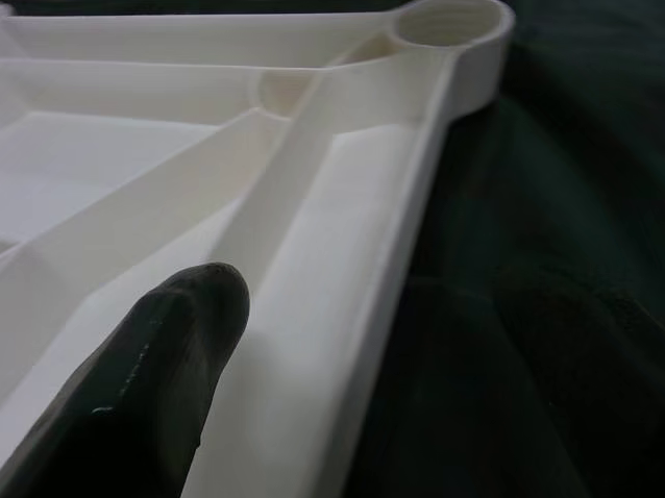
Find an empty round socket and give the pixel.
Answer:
(448, 21)

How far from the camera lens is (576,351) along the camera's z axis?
72 millimetres

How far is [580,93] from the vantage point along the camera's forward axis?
8.55 inches

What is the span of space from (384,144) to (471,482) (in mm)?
135

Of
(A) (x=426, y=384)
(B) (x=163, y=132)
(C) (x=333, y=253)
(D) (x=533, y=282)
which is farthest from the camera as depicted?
(B) (x=163, y=132)

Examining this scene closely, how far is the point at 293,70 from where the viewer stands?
0.184 metres

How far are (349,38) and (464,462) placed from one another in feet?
0.578

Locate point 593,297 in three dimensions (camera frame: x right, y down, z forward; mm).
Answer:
(45, 8, 72)

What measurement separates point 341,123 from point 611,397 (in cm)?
15.4

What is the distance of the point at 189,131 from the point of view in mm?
219

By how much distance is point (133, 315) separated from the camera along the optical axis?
0.067m

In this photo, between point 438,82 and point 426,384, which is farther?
point 438,82

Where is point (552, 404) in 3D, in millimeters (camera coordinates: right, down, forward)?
(39, 28, 74)

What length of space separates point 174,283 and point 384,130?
140 millimetres

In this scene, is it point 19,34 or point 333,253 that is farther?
point 19,34

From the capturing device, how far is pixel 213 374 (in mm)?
80

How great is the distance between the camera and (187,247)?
166 millimetres

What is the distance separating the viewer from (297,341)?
0.416ft
